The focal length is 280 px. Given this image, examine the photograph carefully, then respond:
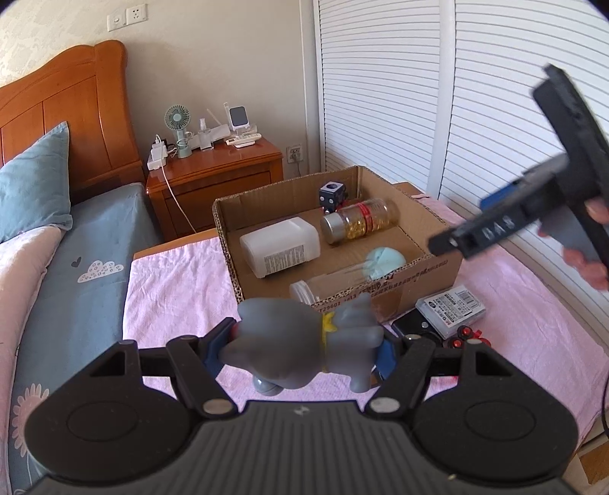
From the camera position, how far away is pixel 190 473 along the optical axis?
0.118 feet

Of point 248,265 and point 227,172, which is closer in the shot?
point 248,265

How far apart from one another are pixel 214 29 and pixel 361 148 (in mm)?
818

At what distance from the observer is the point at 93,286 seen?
0.49 metres

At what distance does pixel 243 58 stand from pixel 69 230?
0.97 m

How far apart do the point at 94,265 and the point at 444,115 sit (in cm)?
93.1

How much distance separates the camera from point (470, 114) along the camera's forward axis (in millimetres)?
507

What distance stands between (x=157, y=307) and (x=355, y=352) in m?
0.31

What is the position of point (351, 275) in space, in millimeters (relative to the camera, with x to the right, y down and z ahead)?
(50, 20, 276)

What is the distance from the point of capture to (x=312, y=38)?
1015mm

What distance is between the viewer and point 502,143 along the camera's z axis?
0.46 metres

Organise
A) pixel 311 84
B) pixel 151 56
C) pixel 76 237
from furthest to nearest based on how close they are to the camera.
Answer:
pixel 311 84
pixel 151 56
pixel 76 237

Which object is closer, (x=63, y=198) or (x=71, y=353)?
(x=71, y=353)

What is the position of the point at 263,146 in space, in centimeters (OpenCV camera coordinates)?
(-13.2, -39.7, 97.6)

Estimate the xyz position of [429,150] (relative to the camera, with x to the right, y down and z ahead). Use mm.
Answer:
(375, -304, 719)

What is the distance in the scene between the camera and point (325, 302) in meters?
0.23

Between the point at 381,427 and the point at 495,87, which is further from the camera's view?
the point at 495,87

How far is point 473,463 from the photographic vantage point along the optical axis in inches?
1.40

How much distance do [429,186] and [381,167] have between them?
296 mm

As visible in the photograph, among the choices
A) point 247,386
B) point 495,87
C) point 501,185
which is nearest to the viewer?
point 247,386

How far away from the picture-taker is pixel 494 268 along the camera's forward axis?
0.34 metres

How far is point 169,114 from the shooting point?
0.88m

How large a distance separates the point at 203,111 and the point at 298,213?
916 mm
